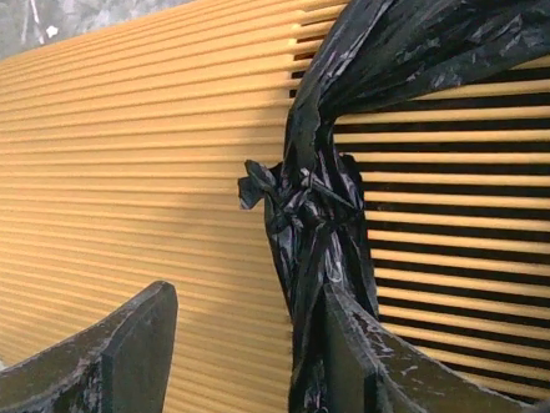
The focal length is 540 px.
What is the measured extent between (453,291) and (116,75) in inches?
6.10

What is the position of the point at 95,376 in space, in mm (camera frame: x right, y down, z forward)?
(-28, 27, 83)

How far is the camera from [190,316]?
19.2cm

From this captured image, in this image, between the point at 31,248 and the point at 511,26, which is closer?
the point at 511,26

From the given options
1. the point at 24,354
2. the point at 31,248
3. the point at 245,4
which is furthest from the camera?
the point at 24,354

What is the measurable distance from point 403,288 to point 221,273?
64 mm

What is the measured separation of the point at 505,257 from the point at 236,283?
0.277ft

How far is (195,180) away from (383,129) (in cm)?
7.1

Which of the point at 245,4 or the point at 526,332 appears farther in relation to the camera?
the point at 245,4

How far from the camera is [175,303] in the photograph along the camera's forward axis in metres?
0.151

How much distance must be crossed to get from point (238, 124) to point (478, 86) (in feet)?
0.251

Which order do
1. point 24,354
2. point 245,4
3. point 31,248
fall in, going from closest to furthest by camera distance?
point 245,4, point 31,248, point 24,354

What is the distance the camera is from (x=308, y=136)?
0.144 metres

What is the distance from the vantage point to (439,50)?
0.433 ft

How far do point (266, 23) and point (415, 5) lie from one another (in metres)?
0.058

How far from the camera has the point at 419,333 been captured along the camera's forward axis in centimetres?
14.2

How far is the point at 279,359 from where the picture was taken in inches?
6.68

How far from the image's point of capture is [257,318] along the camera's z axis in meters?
0.173

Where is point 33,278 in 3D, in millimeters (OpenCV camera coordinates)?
(-114, 34, 249)

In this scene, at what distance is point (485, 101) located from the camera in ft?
0.433

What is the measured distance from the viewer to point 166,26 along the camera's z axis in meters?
0.213

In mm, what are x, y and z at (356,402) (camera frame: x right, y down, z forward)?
(14, 33, 89)

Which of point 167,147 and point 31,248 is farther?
point 31,248
